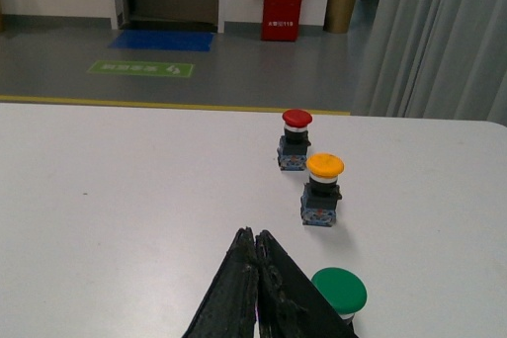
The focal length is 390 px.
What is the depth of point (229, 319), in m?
0.07
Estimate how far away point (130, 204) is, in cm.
46.0
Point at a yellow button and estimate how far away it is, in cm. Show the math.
Location: (324, 165)
Edges: (306, 165), (343, 165)
Apparent size = 343 - 306 = 37 px
Real size ≈ 3.7 cm
Distance = focal length × real size / apparent size = 390 × 3.7 / 37 = 39.0 cm
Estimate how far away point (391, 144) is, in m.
0.59
